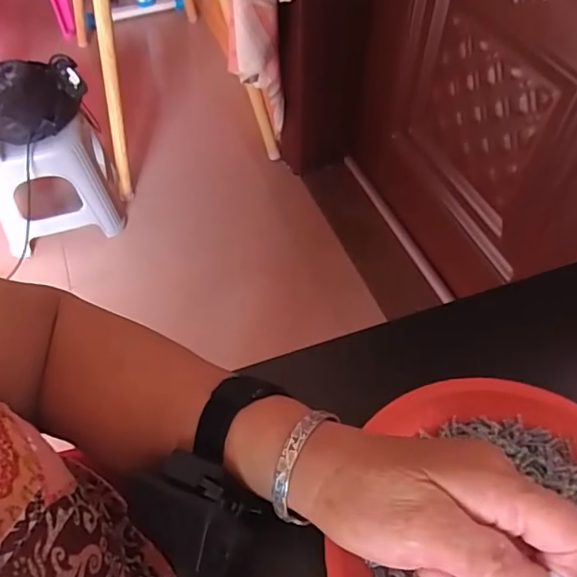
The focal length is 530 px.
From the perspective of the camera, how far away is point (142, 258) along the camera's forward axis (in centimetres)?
150.1

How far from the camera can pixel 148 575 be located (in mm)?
339

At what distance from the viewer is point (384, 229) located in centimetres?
139.3

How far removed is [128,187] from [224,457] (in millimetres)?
1329

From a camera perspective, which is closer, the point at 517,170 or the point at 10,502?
the point at 10,502

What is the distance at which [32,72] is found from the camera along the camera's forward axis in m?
1.188

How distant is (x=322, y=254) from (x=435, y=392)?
1113 mm

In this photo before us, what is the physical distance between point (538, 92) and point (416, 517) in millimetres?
826

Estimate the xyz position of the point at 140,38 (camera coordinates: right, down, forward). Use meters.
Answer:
(-0.618, -1.041, 2.148)

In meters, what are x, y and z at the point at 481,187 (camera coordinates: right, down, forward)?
(0.384, -0.202, 1.084)

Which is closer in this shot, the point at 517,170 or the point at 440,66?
the point at 517,170

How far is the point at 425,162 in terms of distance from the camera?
1.241 meters

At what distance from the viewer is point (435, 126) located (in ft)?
3.868

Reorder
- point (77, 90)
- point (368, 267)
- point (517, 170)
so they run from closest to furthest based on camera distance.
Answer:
point (517, 170) → point (77, 90) → point (368, 267)

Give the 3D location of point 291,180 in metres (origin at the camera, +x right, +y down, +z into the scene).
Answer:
(0.008, -0.323, 1.573)

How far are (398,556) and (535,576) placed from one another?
0.056 meters

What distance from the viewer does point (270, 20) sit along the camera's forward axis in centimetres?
112.2

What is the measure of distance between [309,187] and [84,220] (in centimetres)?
62.9

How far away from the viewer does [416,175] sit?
1288mm

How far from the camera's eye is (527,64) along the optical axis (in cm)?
86.0

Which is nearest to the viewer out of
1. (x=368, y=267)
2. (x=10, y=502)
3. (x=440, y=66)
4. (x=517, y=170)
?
(x=10, y=502)

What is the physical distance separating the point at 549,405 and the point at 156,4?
2185mm

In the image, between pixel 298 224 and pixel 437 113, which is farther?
pixel 298 224
